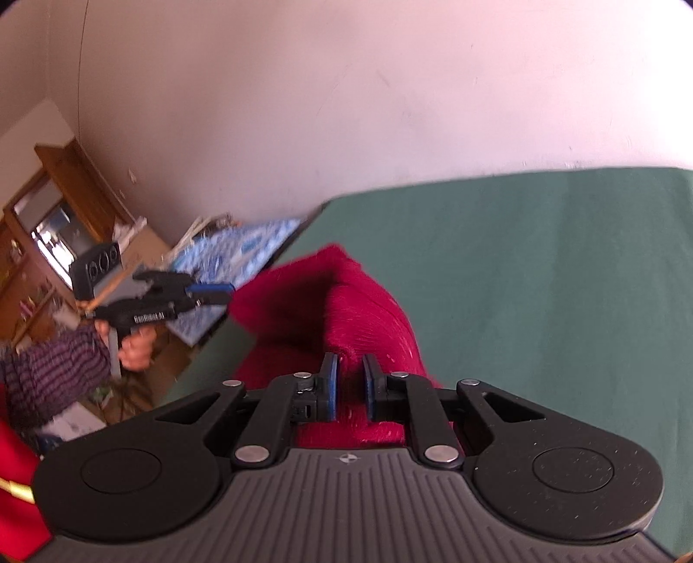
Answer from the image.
Q: depth check: the spot at <217, 361> beyond the spot at <561, 393>? (yes/no)
A: yes
Q: For the log: distance between the spot at <561, 393> and the spot at <484, 366>? Answer in meters. Roughly is fine.
A: 0.08
Q: Give me the depth of the spot at <153, 306>. Answer in meters. Roughly is fine.
A: 0.32
Q: What depth does the camera see the spot at <354, 101> at? Answer in meters. Roughly is fine.
A: 0.54
Q: Estimate depth: the spot at <484, 366>. Answer in meters. Roughly is fine.
A: 0.29
Q: Need depth of the spot at <559, 273> from the camera. Answer in meters. Roughly is fine.
A: 0.31
Q: how far away is the spot at <221, 367> from the camera in this shot
Answer in meters. Roughly is fine.
A: 0.49
